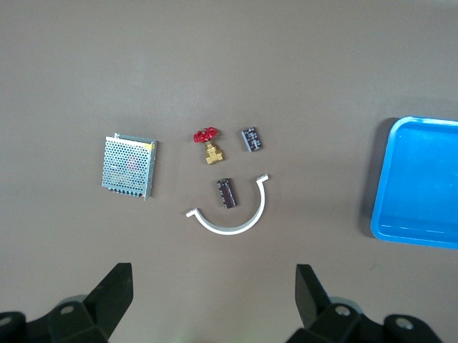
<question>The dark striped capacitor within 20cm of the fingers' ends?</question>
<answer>No.</answer>
